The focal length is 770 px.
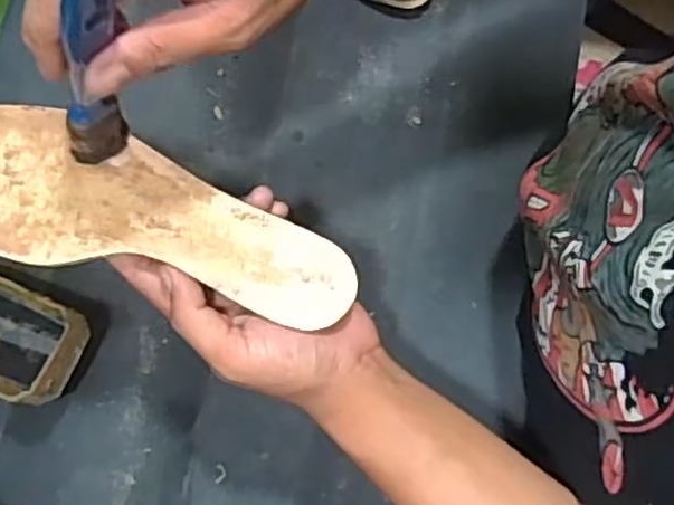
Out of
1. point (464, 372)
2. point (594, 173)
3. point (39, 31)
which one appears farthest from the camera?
point (464, 372)

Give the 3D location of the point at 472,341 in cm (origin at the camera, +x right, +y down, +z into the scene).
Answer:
(10.2, 6.6, 58.5)

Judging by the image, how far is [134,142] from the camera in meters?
0.41

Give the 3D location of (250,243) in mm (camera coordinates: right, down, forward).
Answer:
(-46, -5, 407)

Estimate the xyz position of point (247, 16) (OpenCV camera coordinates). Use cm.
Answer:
(-3.7, -9.7, 31.1)

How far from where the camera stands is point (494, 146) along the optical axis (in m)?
0.61

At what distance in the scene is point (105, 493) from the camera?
591 millimetres

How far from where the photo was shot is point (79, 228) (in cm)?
40.7

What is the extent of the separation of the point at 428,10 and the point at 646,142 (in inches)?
13.25

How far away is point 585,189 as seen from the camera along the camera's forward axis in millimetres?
399

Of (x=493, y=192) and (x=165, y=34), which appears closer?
(x=165, y=34)

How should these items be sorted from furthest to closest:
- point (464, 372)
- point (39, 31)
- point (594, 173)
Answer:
point (464, 372) > point (594, 173) > point (39, 31)

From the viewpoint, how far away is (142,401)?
0.60 m

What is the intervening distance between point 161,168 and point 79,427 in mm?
268

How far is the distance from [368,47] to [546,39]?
0.15 meters

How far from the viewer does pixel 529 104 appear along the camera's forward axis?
24.42 inches

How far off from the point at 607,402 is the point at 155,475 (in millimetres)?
353

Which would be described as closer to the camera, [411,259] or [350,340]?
[350,340]

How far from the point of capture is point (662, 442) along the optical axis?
319 mm

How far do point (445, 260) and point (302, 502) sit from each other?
206 millimetres

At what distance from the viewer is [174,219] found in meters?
0.41

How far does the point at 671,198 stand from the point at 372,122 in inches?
12.69

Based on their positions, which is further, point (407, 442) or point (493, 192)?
point (493, 192)
